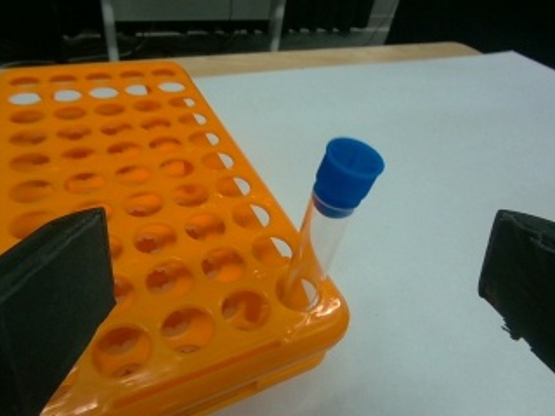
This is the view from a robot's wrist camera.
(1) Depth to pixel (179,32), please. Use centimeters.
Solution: 204.7
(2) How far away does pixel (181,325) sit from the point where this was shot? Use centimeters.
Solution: 13.6
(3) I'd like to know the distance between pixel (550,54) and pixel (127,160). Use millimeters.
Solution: 1154
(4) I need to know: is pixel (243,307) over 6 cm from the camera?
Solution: yes
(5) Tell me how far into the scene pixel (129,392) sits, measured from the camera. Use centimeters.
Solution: 11.2
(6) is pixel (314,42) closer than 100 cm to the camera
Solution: no
